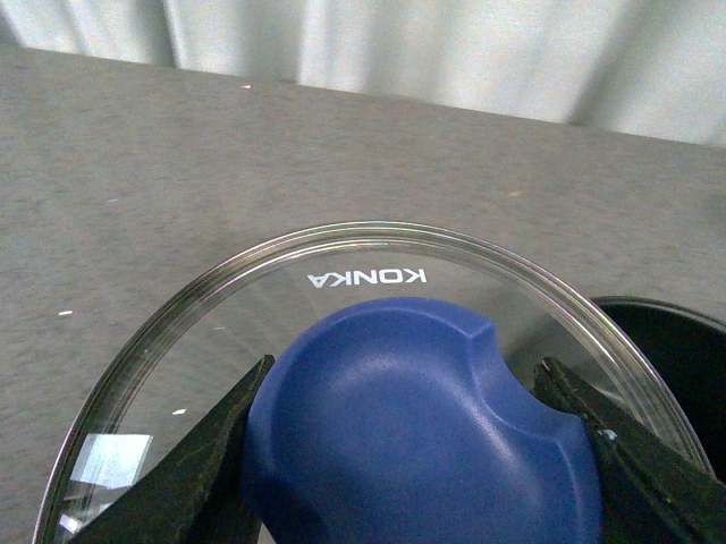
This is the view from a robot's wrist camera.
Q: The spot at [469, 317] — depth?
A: The camera is separated from the spot at [469, 317] by 8.8 cm.
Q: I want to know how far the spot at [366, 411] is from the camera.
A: Relative to the camera, the spot at [366, 411] sits at a depth of 8.6 cm.
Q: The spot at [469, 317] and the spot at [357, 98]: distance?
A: The straight-line distance between the spot at [469, 317] and the spot at [357, 98] is 43.2 cm.
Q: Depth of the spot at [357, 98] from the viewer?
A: Looking through the camera, the spot at [357, 98] is about 47.2 cm away.
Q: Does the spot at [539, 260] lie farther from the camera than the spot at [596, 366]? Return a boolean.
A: True
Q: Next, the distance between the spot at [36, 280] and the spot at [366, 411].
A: The straight-line distance between the spot at [36, 280] and the spot at [366, 411] is 31.5 cm.
